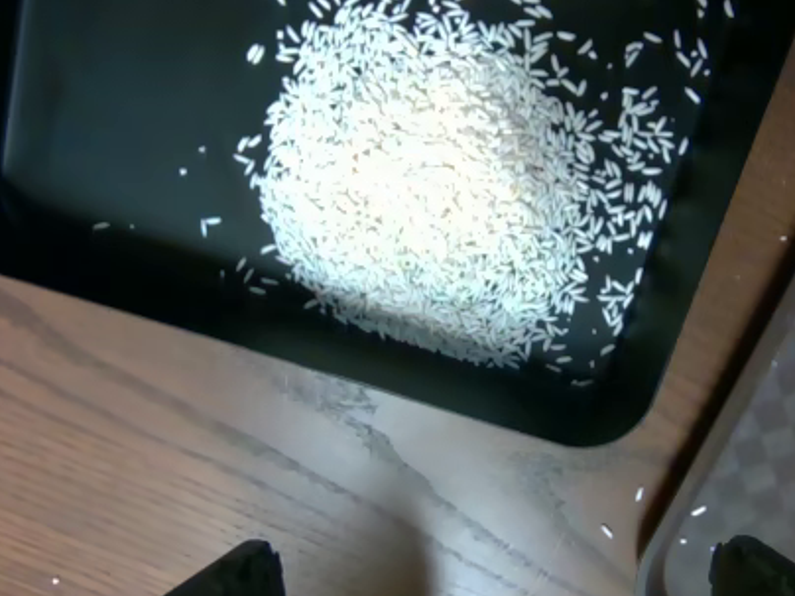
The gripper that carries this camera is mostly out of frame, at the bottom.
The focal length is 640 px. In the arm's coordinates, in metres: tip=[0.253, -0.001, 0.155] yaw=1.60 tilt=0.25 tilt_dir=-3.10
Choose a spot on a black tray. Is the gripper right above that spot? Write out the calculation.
Black tray: at (58, 93)
Spot straight below the gripper: (491, 347)
Gap right in the picture ≈ -0.164 m
Gap up in the picture ≈ 0.096 m
Picture right, in the arm's axes = (cos(yaw), sin(yaw)) = (cos(1.60), sin(1.60)) = (-0.029, 1.000)
Picture up, in the arm's axes = (-sin(yaw), cos(yaw)) = (-1.000, -0.029)
Move = gap right × picture right + gap up × picture up = -0.164 × (-0.029, 1.000) + 0.096 × (-1.000, -0.029) = (-0.091, -0.167) m
New position = tip + move = (0.253, -0.001) + (-0.091, -0.167) = (0.162, -0.168) m
Length of the move = √((-0.091)² + (-0.167)²) = 0.190 m
Lined up (within 0.02 m)? 0.190 ≥ 0.02, so no
